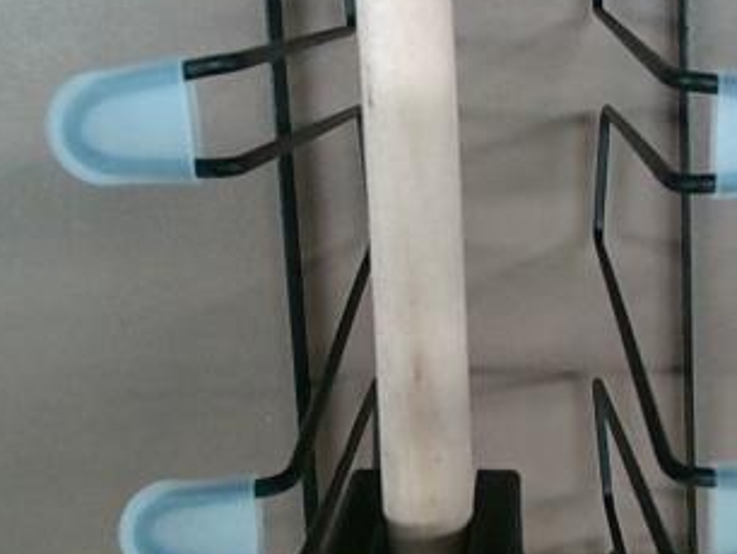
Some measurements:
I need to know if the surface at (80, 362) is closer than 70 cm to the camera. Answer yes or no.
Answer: Yes
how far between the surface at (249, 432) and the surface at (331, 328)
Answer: Around 4.8 cm
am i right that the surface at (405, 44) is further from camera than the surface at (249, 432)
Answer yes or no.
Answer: No
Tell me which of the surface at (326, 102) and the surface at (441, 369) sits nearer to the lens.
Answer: The surface at (441, 369)
